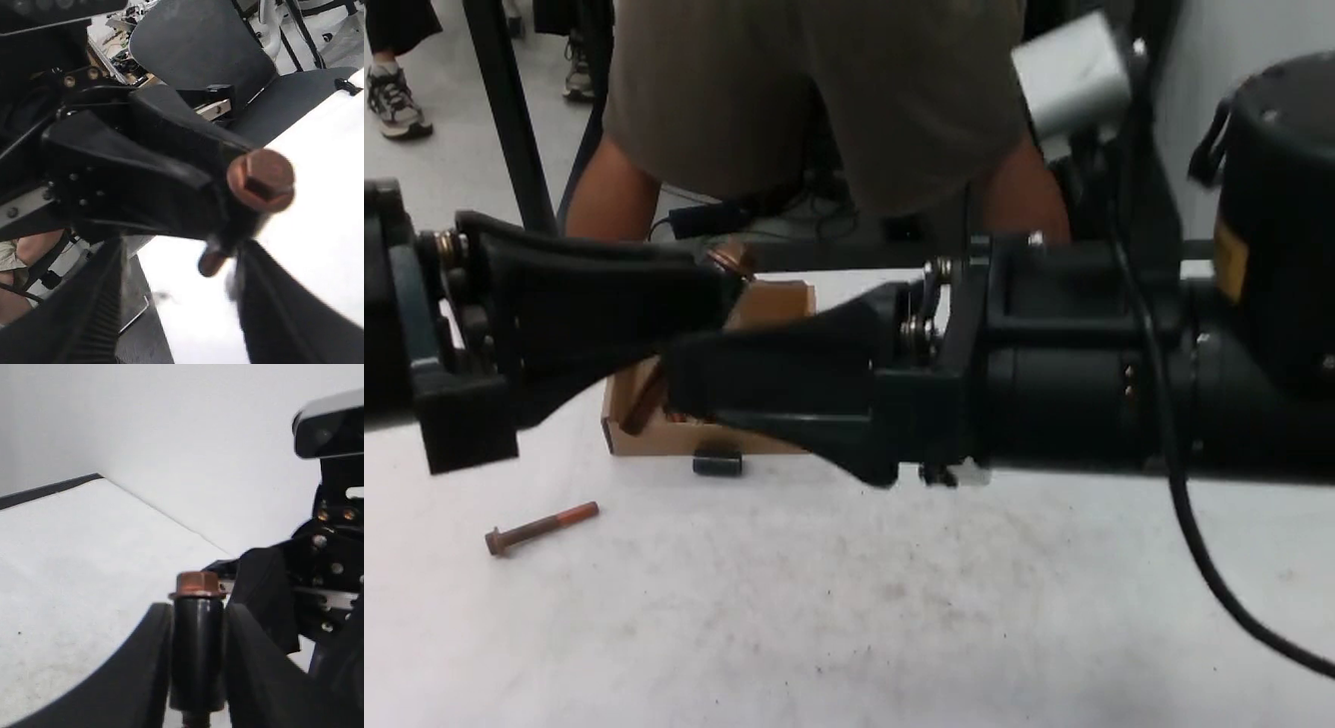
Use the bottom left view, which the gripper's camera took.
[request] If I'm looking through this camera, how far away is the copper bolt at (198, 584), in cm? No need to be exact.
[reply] Along the camera's viewing axis, the copper bolt at (198, 584) is 12 cm out.
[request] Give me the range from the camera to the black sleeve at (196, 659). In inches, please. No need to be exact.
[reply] The distance between the lens and the black sleeve at (196, 659) is 4 in.
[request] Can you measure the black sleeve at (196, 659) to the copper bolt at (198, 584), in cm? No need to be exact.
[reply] The 3D distance between the black sleeve at (196, 659) and the copper bolt at (198, 584) comes to 2 cm.
